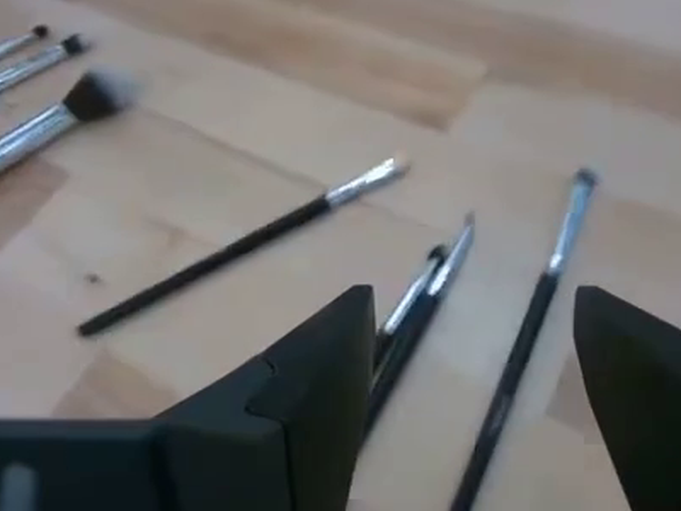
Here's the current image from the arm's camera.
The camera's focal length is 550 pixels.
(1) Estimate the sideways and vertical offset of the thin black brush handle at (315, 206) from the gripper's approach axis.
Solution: left by 2.1 in, down by 0.9 in
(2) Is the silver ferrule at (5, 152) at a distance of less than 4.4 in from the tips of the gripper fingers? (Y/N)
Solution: N
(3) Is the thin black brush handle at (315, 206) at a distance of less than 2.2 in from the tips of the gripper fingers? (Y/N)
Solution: N
